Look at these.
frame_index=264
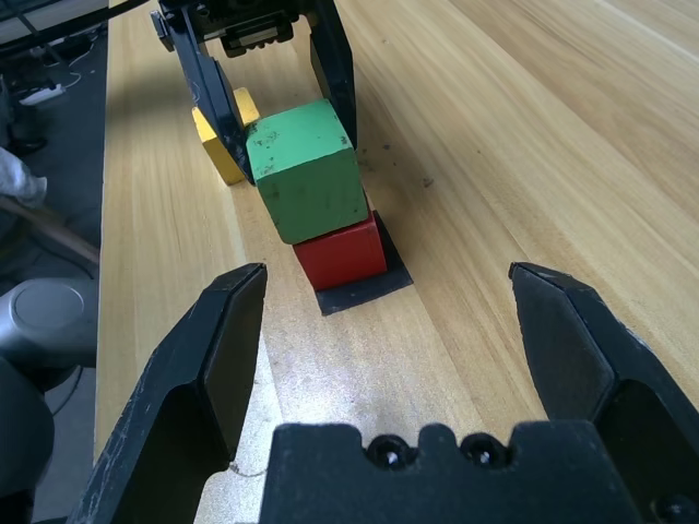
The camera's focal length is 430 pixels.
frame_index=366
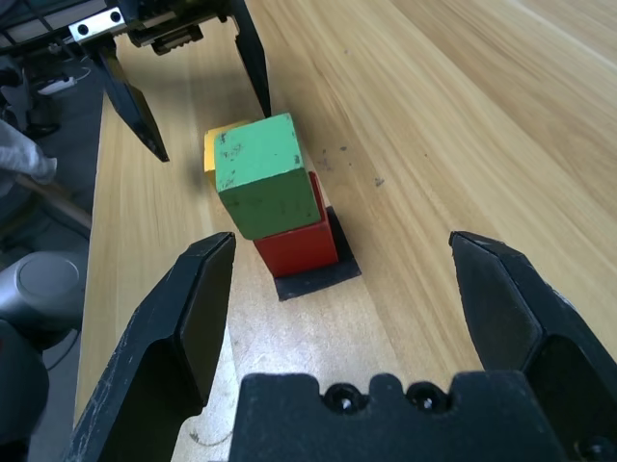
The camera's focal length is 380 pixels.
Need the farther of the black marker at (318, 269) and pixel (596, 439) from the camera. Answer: black marker at (318, 269)
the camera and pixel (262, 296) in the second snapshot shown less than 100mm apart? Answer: Nope.
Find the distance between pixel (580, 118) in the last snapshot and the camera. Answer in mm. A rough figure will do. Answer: 246
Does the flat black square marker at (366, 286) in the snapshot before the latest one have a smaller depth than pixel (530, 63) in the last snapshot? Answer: Yep.
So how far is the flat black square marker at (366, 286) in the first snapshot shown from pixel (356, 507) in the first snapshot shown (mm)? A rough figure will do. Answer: 170
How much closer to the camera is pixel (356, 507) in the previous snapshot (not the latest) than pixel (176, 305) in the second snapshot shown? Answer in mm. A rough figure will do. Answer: 31
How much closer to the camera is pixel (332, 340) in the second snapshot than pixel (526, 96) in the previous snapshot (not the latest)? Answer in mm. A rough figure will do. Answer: 85
